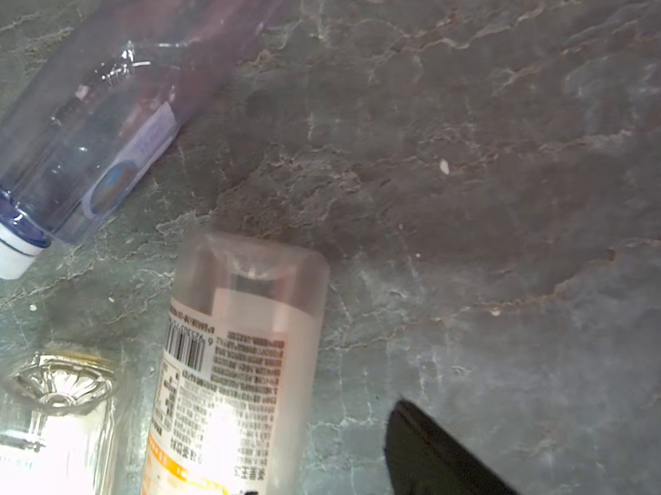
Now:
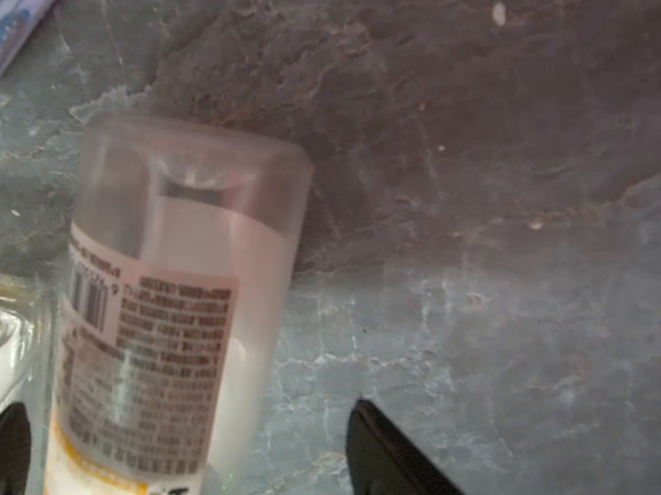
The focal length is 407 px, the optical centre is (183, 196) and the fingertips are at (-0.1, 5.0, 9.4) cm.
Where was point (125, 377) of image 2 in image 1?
[216, 402]
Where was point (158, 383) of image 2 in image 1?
[239, 406]
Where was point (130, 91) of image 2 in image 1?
[198, 214]
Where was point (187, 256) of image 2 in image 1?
[255, 320]
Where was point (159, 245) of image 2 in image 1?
[237, 313]
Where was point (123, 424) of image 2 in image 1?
[214, 438]
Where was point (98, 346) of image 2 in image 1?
[197, 382]
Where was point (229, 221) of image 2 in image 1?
[280, 298]
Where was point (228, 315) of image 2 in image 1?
[282, 359]
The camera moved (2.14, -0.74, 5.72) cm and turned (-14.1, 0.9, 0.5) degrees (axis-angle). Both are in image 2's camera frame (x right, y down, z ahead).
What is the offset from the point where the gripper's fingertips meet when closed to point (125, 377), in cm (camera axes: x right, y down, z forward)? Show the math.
Match in image 1: (216, 402)
Lens distortion: small, but non-square pixels can throw off triangulation
Estimated depth ≈ 8.8 cm
Right of the camera ≈ -1.3 cm
Down from the camera ≈ 3.7 cm
From the fingertips = (right, down, depth) - fingertips = (-1.3, 3.7, 8.8) - (-0.1, 5.0, 9.4) = (-1.2, -1.3, -0.6) cm
Between the fingers? maybe
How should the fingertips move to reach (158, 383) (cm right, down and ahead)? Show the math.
Match in image 1: (239, 406)
Lens distortion: small, but non-square pixels can throw off triangulation
Estimated depth ≈ 8.6 cm
Right of the camera ≈ -0.5 cm
Down from the camera ≈ 3.7 cm
From the fingertips = (right, down, depth) - fingertips = (-0.5, 3.7, 8.6) - (-0.1, 5.0, 9.4) = (-0.4, -1.3, -0.8) cm
Between the fingers? maybe
